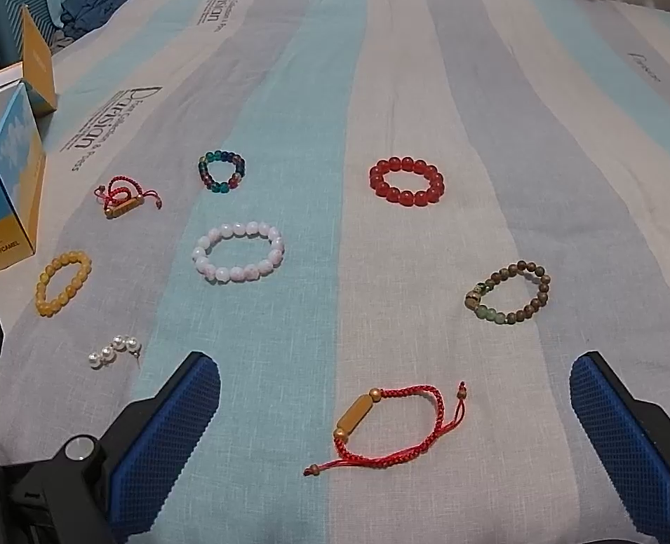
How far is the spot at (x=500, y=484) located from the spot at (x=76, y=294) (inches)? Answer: 14.2 inches
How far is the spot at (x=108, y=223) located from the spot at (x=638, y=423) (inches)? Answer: 17.6 inches
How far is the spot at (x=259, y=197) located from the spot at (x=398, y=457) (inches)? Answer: 10.8 inches
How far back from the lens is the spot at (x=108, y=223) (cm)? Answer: 39.6 centimeters
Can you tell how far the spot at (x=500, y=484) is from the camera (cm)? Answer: 22.3 centimeters
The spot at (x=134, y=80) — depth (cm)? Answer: 68.3 centimeters
